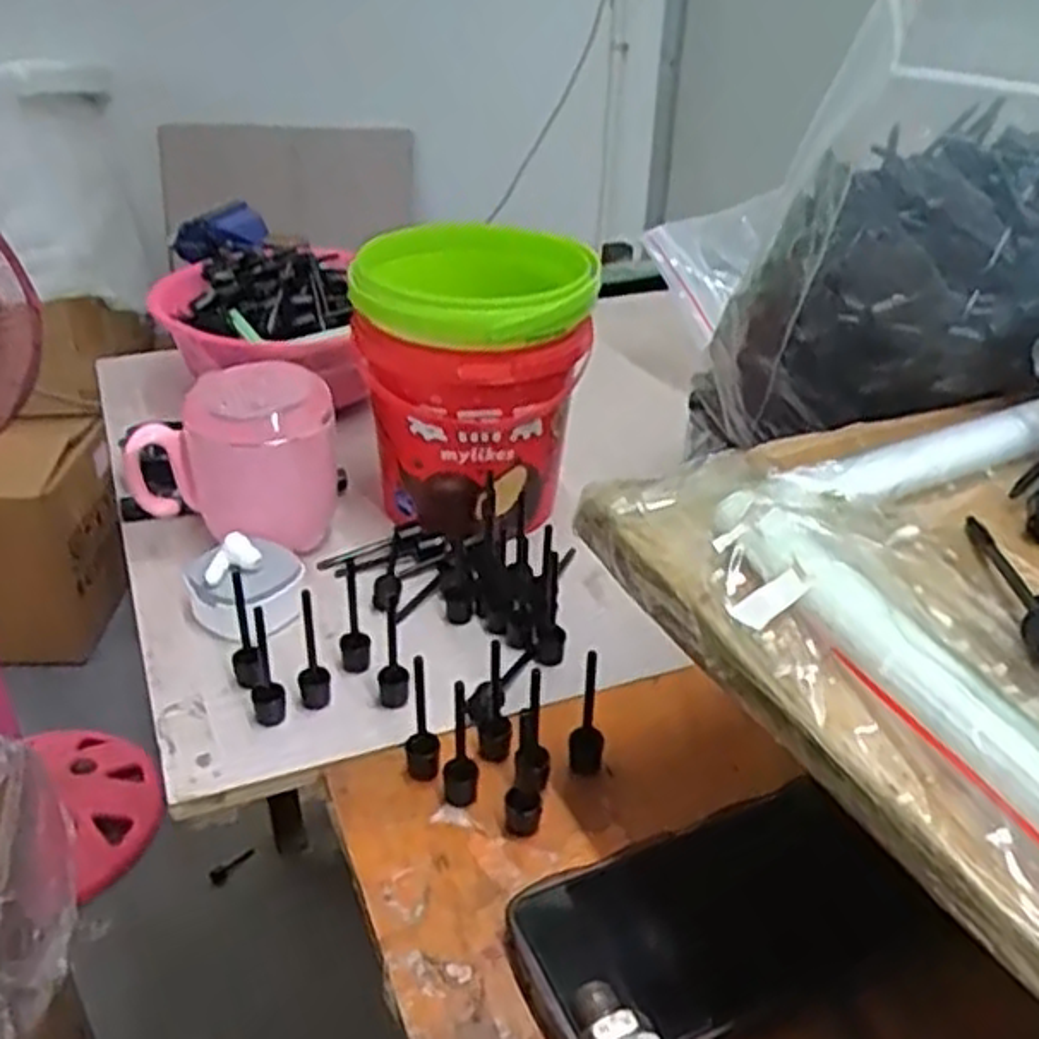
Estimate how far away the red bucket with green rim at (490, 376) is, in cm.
60.0
